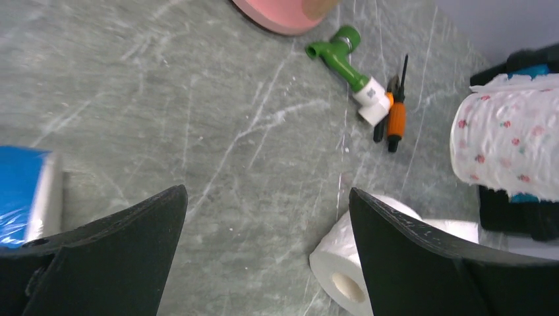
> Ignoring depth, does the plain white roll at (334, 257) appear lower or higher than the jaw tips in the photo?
lower
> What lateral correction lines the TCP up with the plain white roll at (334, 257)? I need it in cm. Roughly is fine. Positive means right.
6
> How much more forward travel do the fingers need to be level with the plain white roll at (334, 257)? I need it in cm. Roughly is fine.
3
